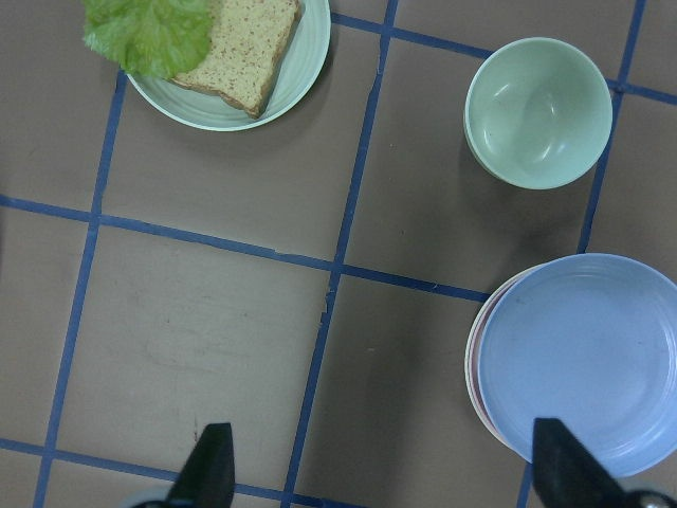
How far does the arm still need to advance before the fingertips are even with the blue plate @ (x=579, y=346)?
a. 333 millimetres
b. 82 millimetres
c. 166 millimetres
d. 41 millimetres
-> a. 333 millimetres
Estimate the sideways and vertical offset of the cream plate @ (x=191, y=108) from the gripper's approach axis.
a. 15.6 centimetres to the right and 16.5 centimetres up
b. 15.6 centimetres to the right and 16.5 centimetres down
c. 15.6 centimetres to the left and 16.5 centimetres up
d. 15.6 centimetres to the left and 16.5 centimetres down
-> c. 15.6 centimetres to the left and 16.5 centimetres up
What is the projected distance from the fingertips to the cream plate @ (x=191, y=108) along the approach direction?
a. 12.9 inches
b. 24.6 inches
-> a. 12.9 inches
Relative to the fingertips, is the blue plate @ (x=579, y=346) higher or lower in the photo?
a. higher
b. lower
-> a. higher
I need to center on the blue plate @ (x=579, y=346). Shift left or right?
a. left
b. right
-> b. right
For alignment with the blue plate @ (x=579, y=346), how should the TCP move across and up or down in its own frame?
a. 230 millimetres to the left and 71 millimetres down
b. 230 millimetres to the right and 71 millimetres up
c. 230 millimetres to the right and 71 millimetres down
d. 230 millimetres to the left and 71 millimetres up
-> c. 230 millimetres to the right and 71 millimetres down
